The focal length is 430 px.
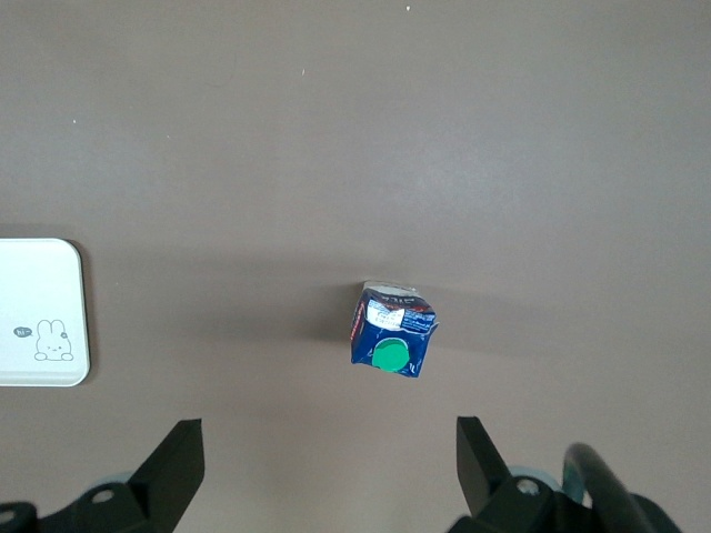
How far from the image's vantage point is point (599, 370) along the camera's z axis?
1.956ft

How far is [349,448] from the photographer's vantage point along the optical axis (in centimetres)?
63.4

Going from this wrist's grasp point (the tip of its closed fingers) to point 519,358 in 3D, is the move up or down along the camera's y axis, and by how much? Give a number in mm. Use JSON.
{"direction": "down", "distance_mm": 66}

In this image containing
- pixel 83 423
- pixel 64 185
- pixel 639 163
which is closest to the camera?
pixel 639 163

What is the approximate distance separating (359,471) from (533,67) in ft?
2.007

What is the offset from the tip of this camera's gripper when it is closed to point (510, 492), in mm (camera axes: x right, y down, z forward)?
(49, -3, -57)

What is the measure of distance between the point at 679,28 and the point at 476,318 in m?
0.443

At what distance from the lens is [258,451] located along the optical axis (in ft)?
2.110

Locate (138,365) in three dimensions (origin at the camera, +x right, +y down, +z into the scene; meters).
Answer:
(-0.327, 0.145, 0.636)

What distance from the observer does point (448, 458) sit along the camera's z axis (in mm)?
627

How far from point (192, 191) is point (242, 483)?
1.453 ft

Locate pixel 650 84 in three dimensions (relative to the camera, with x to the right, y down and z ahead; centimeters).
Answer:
(37.3, -23.4, 54.3)

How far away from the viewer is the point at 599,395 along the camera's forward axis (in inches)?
23.66

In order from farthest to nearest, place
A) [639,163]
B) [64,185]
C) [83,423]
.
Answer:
[83,423], [64,185], [639,163]

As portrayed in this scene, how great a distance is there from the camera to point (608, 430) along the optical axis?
1.991 ft

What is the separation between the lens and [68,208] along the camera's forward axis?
0.609 m

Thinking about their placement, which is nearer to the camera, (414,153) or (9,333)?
(414,153)

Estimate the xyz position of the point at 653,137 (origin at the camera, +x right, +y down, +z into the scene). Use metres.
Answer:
(0.383, -0.170, 0.552)

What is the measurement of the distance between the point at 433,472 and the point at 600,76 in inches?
23.21

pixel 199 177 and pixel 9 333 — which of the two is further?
pixel 9 333

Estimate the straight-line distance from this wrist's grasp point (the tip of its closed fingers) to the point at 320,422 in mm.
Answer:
498

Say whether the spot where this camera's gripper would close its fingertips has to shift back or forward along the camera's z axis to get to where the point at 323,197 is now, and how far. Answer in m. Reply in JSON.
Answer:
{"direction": "forward", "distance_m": 0.423}

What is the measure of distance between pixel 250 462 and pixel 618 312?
0.572 meters

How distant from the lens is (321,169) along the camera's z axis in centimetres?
58.2

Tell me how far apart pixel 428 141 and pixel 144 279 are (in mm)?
443

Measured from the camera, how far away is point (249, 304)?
0.613m

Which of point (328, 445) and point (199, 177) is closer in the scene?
point (199, 177)
